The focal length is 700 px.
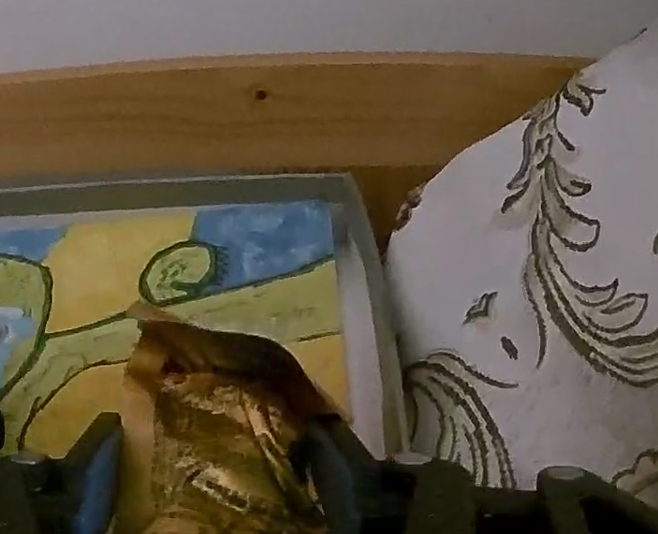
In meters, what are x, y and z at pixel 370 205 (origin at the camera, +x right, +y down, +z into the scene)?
(0.020, -0.030, 0.337)

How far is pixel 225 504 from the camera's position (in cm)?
12.1

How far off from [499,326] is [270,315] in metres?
0.11

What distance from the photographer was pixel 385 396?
0.20 meters

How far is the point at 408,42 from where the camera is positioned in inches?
15.33

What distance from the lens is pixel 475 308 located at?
21.5 centimetres

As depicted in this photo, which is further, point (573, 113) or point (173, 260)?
point (173, 260)

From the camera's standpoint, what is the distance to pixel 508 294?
0.21 metres

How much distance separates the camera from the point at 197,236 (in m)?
0.33

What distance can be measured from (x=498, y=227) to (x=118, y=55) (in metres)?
0.27

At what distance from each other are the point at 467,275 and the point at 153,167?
182 millimetres

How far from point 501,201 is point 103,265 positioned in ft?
0.60

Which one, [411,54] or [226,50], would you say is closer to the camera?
[411,54]

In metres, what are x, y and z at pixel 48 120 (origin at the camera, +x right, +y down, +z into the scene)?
(-0.143, -0.076, 0.334)

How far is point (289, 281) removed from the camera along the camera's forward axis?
304 mm

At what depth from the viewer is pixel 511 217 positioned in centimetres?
23.0

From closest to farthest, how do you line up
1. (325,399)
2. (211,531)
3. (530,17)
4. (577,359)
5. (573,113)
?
(211,531) < (325,399) < (577,359) < (573,113) < (530,17)

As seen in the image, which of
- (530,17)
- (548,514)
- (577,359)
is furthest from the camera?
(530,17)

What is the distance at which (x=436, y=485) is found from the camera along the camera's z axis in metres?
0.09

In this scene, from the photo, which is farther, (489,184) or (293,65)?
(293,65)

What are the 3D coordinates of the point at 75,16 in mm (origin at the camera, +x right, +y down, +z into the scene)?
(-149, -152, 383)

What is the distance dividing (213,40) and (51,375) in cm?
22.5

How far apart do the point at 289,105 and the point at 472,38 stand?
13.1 cm
